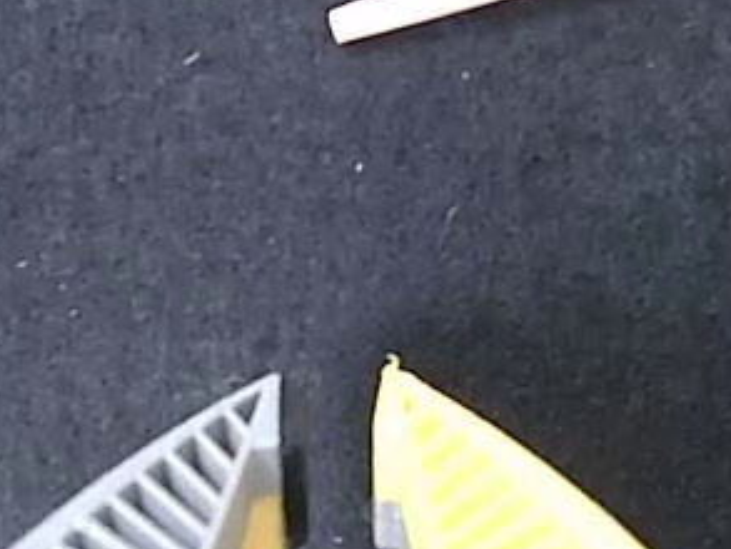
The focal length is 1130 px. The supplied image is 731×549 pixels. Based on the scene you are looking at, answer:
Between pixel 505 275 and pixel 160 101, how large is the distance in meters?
0.047

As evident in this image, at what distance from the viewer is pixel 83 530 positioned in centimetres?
10.0

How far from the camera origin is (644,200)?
0.420ft

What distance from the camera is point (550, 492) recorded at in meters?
0.104

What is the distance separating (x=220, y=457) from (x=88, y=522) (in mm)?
15

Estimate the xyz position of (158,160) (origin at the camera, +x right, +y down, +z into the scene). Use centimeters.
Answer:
(-2.6, -1.4, 13.9)

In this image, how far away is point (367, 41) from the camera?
0.134 meters

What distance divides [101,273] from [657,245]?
0.219ft

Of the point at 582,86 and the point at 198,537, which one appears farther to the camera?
the point at 582,86

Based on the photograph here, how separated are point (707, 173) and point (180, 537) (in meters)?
0.069

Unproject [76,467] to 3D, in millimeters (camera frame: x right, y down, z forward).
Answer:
(-36, 24, 141)

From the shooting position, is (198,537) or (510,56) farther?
(510,56)

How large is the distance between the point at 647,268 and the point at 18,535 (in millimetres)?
83

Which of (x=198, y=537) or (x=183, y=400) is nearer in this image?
(x=198, y=537)

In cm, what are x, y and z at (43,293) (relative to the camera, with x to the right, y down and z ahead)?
(-4.0, 0.2, 14.2)

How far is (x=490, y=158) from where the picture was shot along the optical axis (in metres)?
0.131

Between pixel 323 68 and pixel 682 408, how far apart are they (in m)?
0.057

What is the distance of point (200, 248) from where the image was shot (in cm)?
13.8

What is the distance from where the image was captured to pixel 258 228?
0.137 meters

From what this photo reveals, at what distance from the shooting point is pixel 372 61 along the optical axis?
0.134 metres

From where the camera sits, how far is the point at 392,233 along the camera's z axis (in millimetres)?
133
